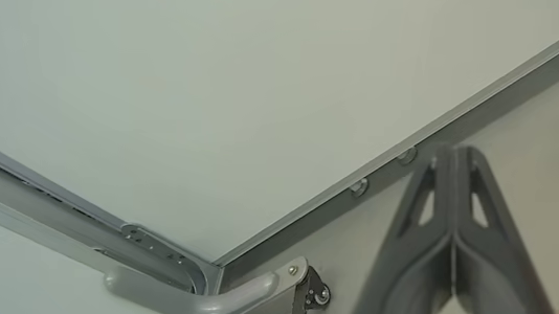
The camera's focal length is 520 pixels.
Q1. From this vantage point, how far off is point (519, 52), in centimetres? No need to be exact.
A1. approximately 65 centimetres

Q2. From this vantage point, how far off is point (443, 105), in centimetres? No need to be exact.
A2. approximately 72 centimetres

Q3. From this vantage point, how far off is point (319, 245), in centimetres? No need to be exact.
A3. approximately 92 centimetres

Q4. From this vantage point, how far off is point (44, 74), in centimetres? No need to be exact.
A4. approximately 76 centimetres

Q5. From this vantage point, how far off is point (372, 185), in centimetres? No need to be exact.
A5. approximately 90 centimetres

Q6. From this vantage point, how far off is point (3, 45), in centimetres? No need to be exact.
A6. approximately 73 centimetres

